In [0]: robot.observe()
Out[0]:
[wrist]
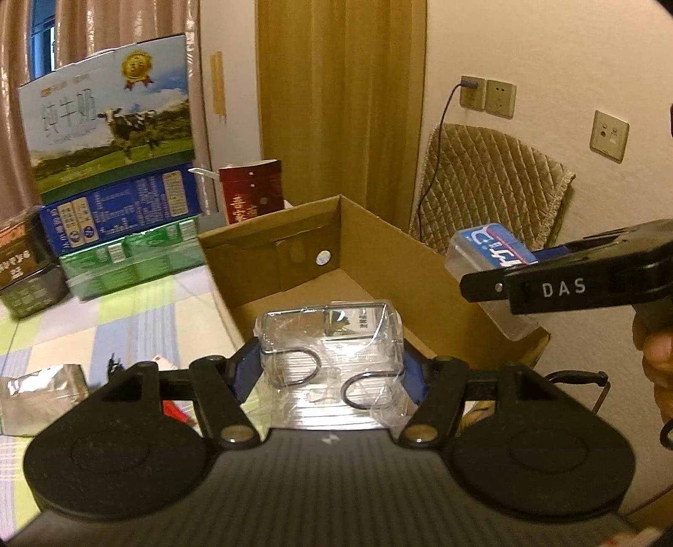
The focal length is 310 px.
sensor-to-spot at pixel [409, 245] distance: 34.8 centimeters
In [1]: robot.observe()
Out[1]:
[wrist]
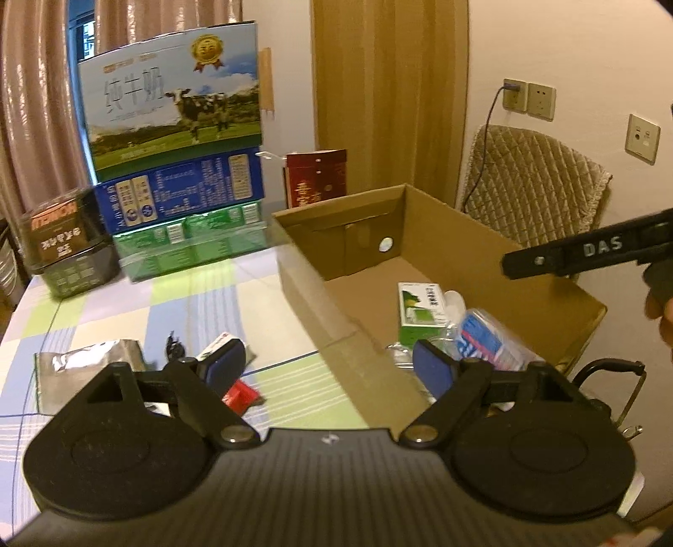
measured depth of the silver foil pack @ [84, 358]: 26.9 centimeters
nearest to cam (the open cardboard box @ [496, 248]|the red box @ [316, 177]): the open cardboard box
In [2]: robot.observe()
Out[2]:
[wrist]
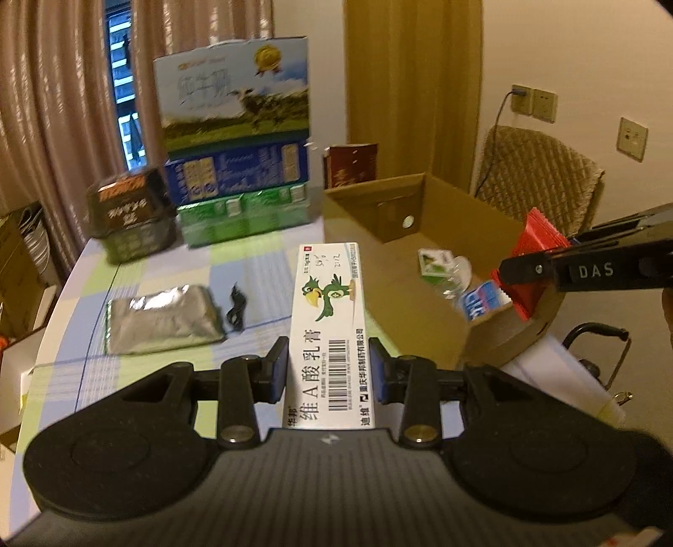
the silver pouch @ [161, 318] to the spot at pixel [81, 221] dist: 137.0 centimeters
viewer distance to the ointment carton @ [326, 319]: 15.1 centimeters
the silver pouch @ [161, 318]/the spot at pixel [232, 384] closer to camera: the spot at pixel [232, 384]
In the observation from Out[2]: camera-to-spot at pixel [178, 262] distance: 56.2 centimeters
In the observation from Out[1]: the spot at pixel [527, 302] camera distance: 30.6 centimeters
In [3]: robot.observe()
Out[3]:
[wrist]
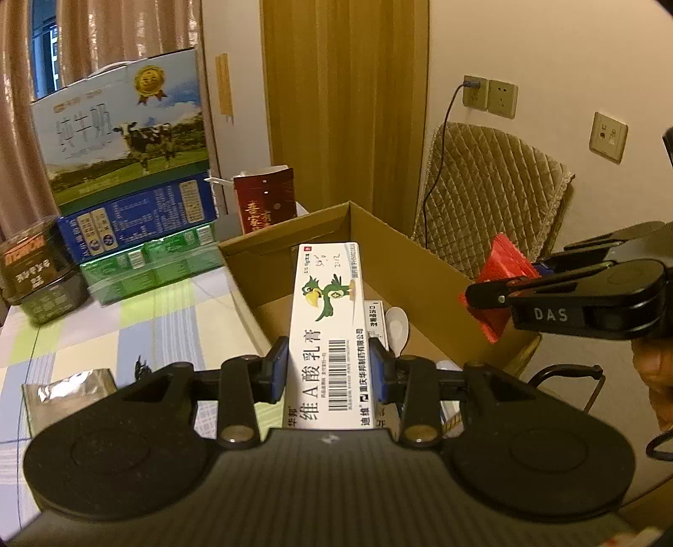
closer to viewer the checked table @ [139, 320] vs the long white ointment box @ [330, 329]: the long white ointment box
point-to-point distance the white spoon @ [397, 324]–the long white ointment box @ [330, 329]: 29.4 centimeters
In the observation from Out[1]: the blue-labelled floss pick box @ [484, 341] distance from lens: 28.0 centimeters
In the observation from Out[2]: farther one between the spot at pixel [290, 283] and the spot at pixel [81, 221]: the spot at pixel [81, 221]
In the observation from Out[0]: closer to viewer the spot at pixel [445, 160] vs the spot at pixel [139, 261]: the spot at pixel [139, 261]
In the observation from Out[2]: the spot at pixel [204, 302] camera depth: 41.4 centimeters
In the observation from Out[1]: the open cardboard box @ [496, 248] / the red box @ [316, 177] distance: 30.0 centimeters
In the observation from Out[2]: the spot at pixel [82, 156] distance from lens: 107.1 centimeters
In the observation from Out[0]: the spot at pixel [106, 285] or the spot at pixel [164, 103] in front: the spot at pixel [164, 103]
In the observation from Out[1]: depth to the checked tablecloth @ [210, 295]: 45.5 centimeters
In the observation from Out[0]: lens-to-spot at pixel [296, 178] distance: 75.7 centimeters
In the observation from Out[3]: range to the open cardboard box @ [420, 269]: 38.1 centimeters
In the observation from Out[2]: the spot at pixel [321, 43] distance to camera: 77.2 centimeters
